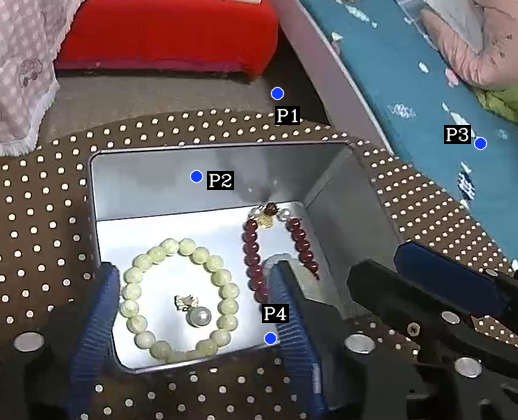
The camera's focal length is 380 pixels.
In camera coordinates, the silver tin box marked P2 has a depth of 192 mm.
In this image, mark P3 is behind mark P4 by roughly 826 mm.
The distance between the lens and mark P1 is 1452 mm.
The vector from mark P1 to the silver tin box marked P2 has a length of 1338 mm.
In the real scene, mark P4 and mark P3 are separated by 1109 mm, point to point.
